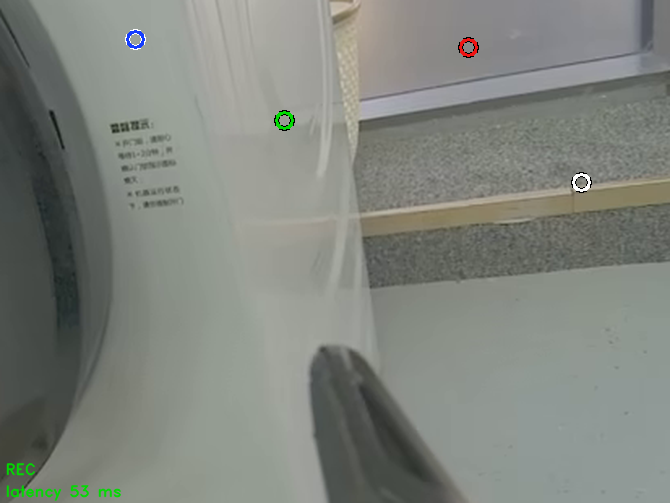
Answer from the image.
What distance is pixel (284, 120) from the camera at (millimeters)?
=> about 508 millimetres
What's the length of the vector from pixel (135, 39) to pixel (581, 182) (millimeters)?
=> about 779 millimetres
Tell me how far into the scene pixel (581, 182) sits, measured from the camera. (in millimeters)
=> about 1029 millimetres
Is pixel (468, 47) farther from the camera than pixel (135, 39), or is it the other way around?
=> pixel (468, 47)
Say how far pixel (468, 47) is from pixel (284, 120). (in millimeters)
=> about 802 millimetres
